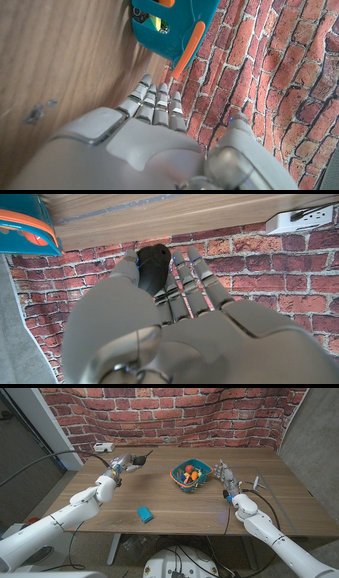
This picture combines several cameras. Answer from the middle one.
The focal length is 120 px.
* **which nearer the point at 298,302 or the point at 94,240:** the point at 298,302
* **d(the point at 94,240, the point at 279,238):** 757 mm
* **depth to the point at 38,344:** 754 mm
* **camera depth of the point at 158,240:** 548 mm
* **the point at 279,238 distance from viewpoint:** 448 mm
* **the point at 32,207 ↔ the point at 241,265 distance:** 565 mm
